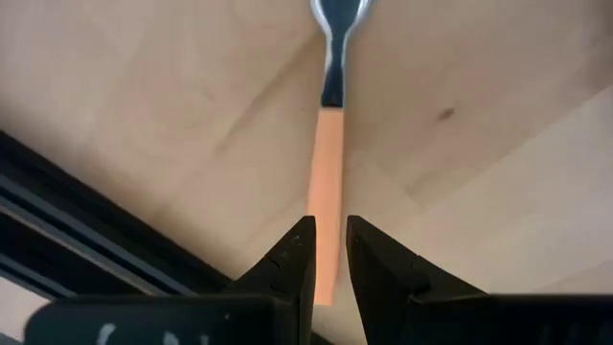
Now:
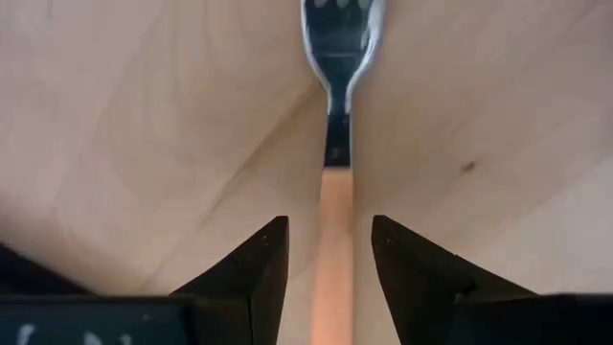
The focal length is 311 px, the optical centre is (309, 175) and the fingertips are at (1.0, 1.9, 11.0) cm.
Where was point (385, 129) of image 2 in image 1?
[377, 74]
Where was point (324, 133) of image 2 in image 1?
[323, 75]
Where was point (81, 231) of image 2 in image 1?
[115, 155]
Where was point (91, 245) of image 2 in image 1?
[122, 169]
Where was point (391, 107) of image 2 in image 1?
[383, 54]
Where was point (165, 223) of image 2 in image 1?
[185, 151]
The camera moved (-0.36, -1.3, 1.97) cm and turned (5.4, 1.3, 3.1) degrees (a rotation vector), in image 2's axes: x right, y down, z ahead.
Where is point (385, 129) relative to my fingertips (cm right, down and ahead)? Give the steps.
In image 1: (377, 74)
Lens distortion: small
With the camera's turn undone = (377, 74) rotated by (-5.4, -1.3, -3.1) degrees = (363, 103)
Shift in y = 103 - 129 = -26 px
Pixels from centre = 103 - 175 = -72 px
Depth = (focal length * move down - pixels from centre * move ahead) / shift = (311 * (-1.3) - (-72) * 1.97) / (-26) = (-404.3 - (-141.84)) / (-26) = -262.46 / (-26) = 10.1 cm
Right of the camera = (x - centre x) * depth / focal length = (385 - 309) * 10.1 / 311 = 2.5 cm
Down from the camera = (y - centre y) * depth / focal length = (129 - 175) * 10.1 / 311 = -1.5 cm
From the fingertips = (right, down, depth) - fingertips = (2.5, -1.5, 10.1) - (1.0, 1.9, 11.0) = (1.5, -3.4, -0.9) cm
Would closing now pinch that exact spot? no
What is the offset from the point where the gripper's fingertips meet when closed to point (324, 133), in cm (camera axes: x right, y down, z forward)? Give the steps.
In image 1: (323, 75)
Lens distortion: small
With the camera's turn undone = (323, 75) rotated by (-5.4, -1.3, -3.1) degrees = (311, 106)
Shift in y = 106 - 133 = -27 px
Pixels from centre = 106 - 175 = -69 px
Depth = (focal length * move down - pixels from centre * move ahead) / shift = (311 * (-1.3) - (-69) * 1.97) / (-27) = (-404.3 - (-135.93)) / (-27) = -268.37 / (-27) = 9.9 cm
Right of the camera = (x - centre x) * depth / focal length = (324 - 309) * 9.9 / 311 = 0.5 cm
Down from the camera = (y - centre y) * depth / focal length = (133 - 175) * 9.9 / 311 = -1.3 cm
From the fingertips = (right, down, depth) - fingertips = (0.5, -1.3, 9.9) - (1.0, 1.9, 11.0) = (-0.5, -3.2, -1.1) cm
Would closing now pinch that exact spot? no
